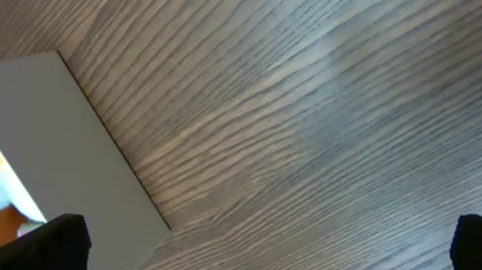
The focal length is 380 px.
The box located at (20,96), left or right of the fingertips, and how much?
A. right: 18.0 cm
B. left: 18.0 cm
B.
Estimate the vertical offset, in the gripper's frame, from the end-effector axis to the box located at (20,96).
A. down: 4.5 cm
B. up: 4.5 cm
A.
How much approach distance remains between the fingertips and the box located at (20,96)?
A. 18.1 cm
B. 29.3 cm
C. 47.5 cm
A.
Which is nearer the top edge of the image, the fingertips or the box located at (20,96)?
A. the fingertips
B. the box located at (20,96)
B.
